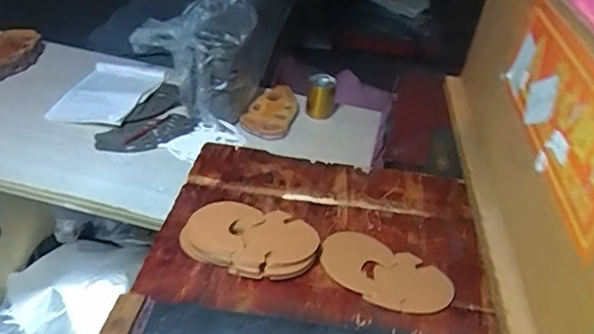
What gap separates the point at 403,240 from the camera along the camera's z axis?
77.0cm

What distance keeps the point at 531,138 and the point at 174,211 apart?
50.9cm

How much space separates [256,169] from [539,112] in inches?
18.08

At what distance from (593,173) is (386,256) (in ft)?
1.105

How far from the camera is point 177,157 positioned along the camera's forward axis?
1115 mm

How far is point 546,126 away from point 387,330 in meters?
0.302

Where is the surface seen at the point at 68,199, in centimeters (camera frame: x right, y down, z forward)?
(-44.1, 6.3, 100.2)

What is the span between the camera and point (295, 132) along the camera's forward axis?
135.4cm

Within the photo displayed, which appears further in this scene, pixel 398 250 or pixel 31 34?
pixel 31 34

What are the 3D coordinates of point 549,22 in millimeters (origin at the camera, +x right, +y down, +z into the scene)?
(324, -185, 666)

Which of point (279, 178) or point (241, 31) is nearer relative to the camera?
point (279, 178)

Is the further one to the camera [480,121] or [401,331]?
[480,121]

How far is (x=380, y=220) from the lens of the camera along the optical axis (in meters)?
0.800

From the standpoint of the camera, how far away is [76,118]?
3.962 ft

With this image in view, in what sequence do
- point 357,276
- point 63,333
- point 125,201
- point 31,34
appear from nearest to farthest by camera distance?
point 357,276 < point 125,201 < point 63,333 < point 31,34

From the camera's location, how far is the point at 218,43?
1.126 m

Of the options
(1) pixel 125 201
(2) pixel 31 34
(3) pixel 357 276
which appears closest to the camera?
(3) pixel 357 276

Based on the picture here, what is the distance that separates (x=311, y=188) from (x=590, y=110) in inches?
18.04

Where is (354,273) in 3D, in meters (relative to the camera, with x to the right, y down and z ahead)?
(0.079, 0.144, 0.705)

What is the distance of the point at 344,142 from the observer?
1.281m

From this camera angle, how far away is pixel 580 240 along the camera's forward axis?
0.467 meters

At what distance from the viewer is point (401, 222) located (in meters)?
0.806

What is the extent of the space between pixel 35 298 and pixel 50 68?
0.645 m
